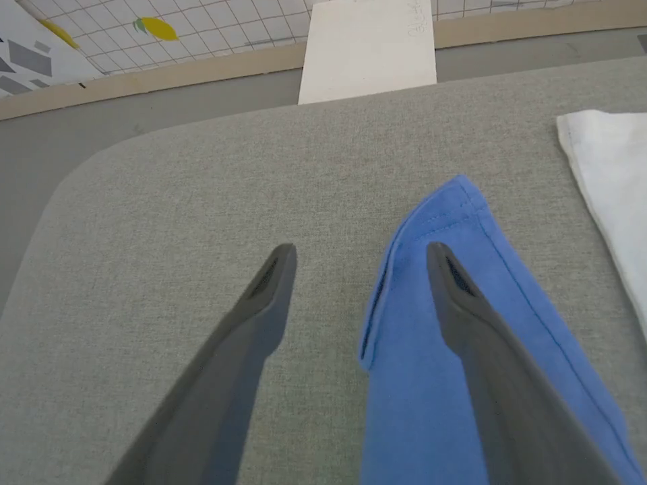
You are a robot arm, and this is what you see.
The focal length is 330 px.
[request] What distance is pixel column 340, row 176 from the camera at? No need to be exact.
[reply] ~19 centimeters
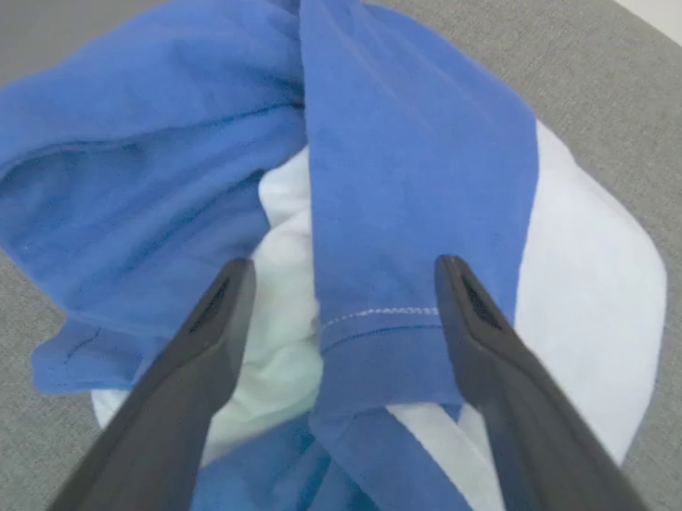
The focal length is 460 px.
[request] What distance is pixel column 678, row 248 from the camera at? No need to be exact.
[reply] ~20 centimeters
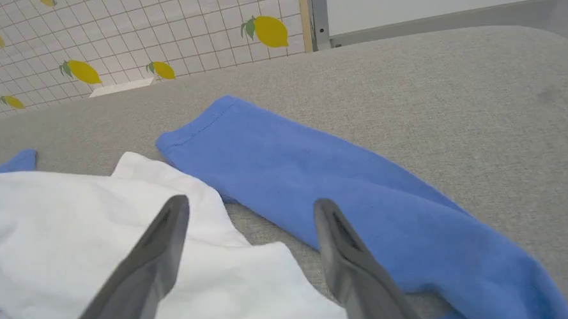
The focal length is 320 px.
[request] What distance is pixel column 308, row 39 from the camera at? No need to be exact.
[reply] ~87 centimeters
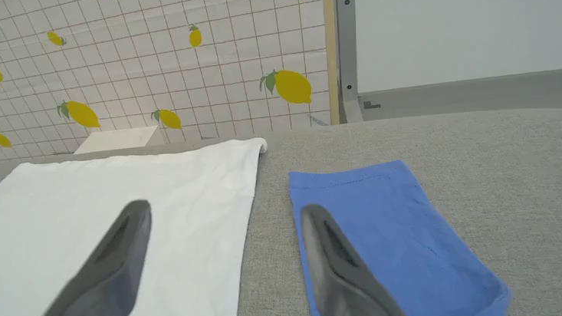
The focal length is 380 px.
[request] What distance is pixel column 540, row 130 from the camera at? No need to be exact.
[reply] ~39 centimeters
